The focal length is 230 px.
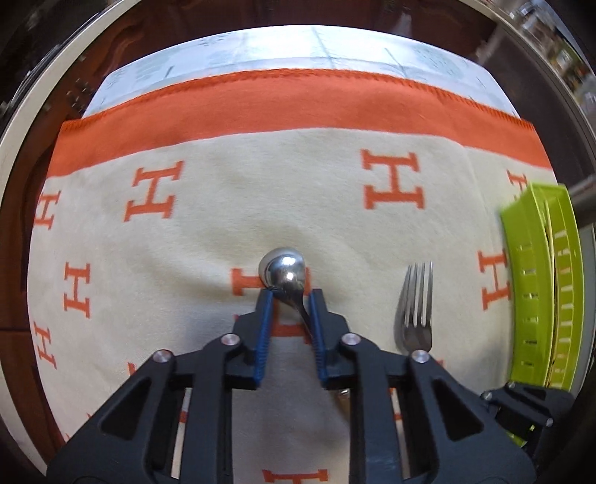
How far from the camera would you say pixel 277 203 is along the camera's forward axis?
5.19 inches

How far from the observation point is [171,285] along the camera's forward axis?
12.0cm

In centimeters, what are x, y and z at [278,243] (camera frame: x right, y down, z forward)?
(-0.8, 0.5, 12.6)

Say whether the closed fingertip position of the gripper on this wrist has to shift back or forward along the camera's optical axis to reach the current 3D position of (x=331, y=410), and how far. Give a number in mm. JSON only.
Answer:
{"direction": "back", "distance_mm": 29}

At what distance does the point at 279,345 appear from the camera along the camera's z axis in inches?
4.44

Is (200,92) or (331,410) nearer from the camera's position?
(331,410)

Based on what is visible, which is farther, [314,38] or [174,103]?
[314,38]

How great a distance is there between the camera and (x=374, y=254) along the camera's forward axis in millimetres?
124

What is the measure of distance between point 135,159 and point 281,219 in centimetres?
12.9

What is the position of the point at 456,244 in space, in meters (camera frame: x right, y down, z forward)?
(0.109, 0.007, 0.124)

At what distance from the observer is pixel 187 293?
0.391 feet

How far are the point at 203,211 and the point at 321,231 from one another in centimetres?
7.1

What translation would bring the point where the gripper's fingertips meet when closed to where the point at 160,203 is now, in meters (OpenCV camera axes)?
(-0.087, -0.055, 0.003)

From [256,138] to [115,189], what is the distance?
11.7 cm

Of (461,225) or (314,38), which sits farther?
(314,38)

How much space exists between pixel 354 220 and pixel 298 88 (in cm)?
11.4

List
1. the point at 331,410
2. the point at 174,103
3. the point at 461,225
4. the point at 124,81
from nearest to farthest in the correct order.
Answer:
the point at 331,410
the point at 461,225
the point at 174,103
the point at 124,81

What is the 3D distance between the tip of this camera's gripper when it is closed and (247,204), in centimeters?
5.8

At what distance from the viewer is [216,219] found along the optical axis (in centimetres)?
13.0

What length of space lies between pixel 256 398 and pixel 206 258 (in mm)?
86

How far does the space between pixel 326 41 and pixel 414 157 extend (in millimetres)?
175

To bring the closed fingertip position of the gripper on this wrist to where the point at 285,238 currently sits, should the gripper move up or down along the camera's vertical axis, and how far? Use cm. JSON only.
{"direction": "up", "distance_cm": 3.3}

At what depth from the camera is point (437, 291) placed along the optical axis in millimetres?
117

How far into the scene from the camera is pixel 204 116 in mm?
150

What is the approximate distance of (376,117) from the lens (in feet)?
0.48

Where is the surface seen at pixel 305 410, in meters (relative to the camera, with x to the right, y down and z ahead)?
(0.008, 0.100, 0.102)

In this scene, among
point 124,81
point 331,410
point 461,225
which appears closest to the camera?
point 331,410
